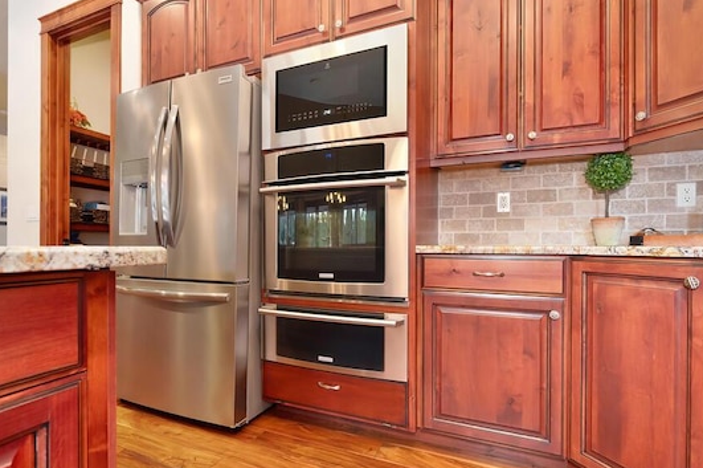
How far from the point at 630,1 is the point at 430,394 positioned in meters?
1.91

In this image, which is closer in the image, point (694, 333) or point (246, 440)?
point (694, 333)

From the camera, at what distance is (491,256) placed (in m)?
1.60

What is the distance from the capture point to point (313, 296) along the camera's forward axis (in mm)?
1871

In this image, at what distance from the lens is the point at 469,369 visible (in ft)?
5.32

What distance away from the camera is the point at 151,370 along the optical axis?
6.66ft

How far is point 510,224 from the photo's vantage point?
212cm

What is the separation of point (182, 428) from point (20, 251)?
1796mm

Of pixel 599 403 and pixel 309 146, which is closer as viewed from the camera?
pixel 599 403

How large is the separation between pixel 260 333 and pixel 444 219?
1.23 meters

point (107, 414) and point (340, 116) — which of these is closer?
point (107, 414)

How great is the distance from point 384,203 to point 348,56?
738 mm

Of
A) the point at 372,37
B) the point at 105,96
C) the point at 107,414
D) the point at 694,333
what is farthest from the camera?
the point at 105,96

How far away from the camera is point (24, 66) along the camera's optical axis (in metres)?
3.00

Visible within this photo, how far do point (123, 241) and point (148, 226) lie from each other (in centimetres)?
24

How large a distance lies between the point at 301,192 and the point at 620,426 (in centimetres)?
158

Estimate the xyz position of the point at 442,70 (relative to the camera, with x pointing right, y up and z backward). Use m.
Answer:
(0.47, 0.84, -1.98)

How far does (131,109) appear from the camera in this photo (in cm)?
213

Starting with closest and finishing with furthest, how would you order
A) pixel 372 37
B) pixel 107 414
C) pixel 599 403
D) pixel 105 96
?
pixel 107 414 → pixel 599 403 → pixel 372 37 → pixel 105 96

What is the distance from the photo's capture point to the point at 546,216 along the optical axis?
2.05 metres

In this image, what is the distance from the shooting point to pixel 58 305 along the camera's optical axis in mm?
539

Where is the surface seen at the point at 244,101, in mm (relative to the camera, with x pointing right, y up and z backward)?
(-533, 658, -1902)

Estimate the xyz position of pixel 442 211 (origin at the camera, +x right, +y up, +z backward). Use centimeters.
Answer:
(54, 13, -227)
